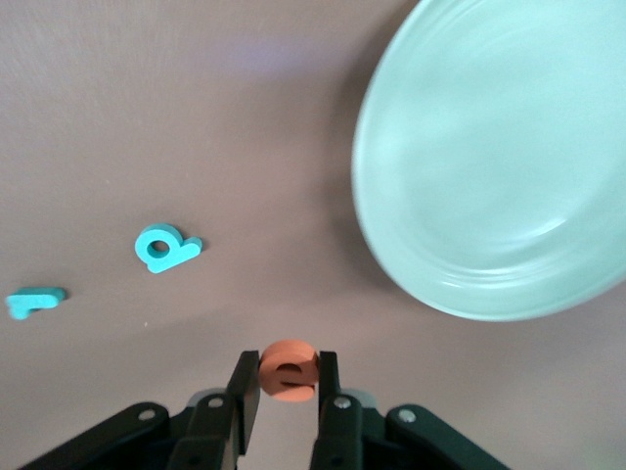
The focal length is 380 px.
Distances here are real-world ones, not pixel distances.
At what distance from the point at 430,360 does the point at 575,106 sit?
18.4 centimetres

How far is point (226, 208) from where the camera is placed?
20.8 cm

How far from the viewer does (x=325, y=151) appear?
20.0cm

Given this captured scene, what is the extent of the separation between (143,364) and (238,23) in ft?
0.693

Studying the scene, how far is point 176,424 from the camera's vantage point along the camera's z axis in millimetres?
114

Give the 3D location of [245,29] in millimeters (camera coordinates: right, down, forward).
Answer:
(-32, -94, 172)

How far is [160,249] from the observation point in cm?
21.3

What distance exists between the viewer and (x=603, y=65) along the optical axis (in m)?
0.192

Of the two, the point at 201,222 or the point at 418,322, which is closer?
the point at 201,222

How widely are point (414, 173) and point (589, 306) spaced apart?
0.175 metres

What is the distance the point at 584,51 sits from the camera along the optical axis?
18.9cm

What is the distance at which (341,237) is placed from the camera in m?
0.223

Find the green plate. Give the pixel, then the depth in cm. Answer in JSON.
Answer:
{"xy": [489, 147], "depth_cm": 20.6}

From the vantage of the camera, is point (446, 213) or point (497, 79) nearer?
point (497, 79)

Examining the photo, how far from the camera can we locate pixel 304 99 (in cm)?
18.8

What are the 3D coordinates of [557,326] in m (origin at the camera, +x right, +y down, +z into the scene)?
(0.175, 0.065, 0.272)

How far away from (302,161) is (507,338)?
0.198 metres
